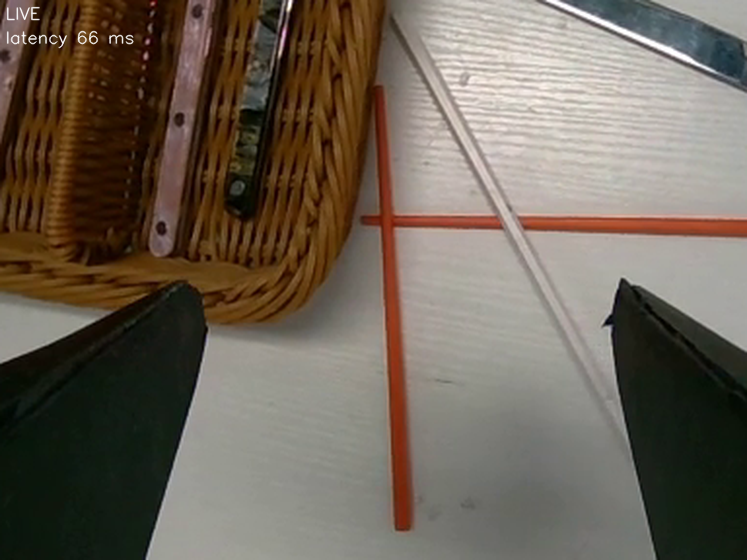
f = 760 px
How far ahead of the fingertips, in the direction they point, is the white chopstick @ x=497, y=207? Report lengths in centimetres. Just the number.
12.4
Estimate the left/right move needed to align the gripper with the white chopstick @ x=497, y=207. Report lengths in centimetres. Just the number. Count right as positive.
3.0
